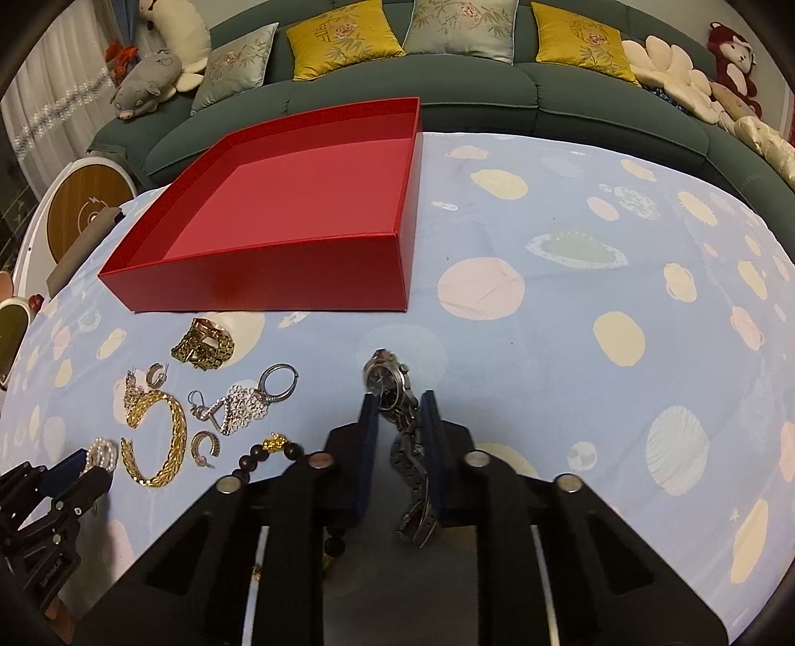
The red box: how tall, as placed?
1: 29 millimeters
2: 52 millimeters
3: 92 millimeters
2
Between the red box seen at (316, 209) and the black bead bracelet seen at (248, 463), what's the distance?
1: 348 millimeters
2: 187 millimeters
2
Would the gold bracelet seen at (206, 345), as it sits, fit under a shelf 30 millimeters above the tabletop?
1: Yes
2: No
1
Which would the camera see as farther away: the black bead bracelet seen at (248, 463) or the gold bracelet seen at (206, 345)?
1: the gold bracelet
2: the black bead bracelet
1
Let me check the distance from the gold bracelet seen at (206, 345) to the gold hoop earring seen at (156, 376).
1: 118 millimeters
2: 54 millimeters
2
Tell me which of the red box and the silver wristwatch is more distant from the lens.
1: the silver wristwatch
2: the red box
2
